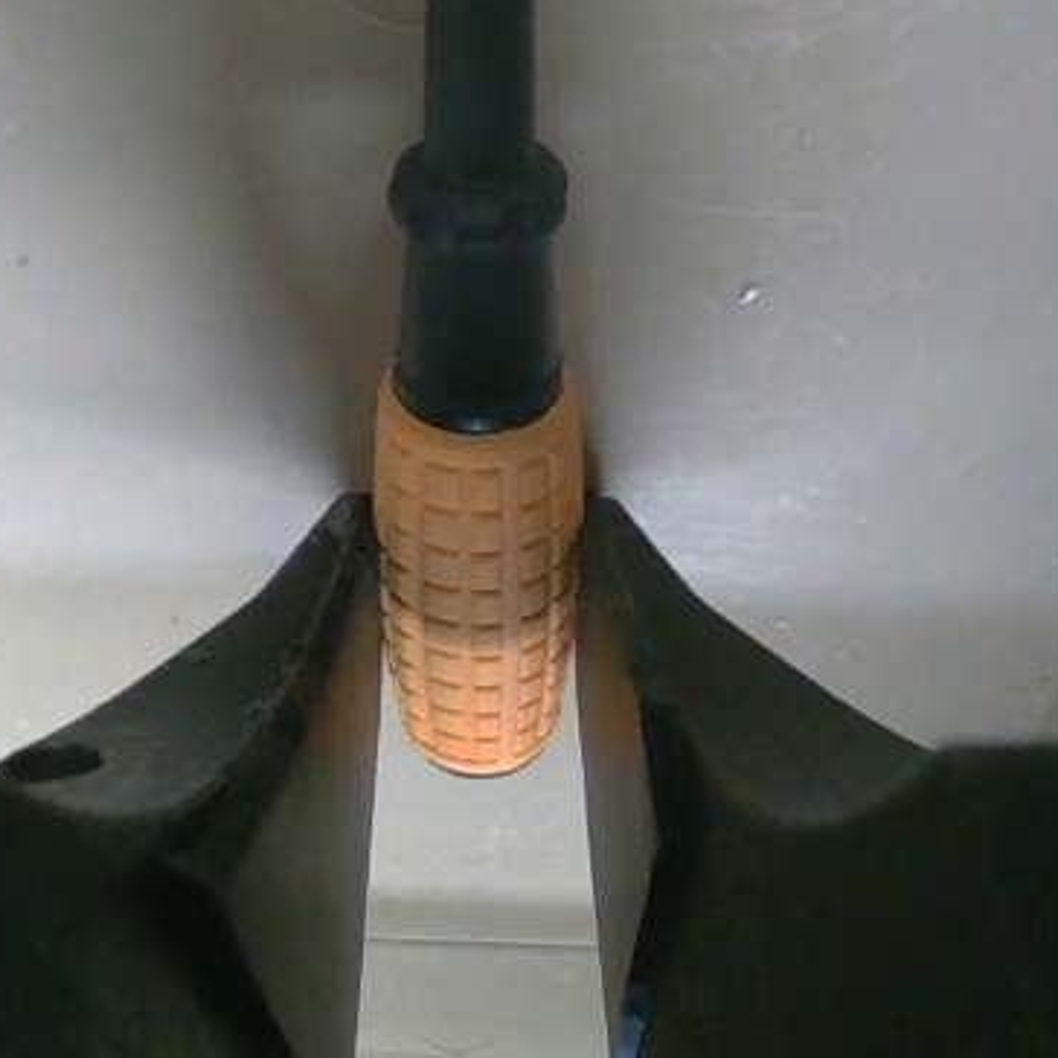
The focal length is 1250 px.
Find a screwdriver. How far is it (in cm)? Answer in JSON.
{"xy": [481, 469], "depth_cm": 12.3}
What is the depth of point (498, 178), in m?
0.110
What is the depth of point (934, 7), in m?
0.114
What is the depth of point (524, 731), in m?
0.145
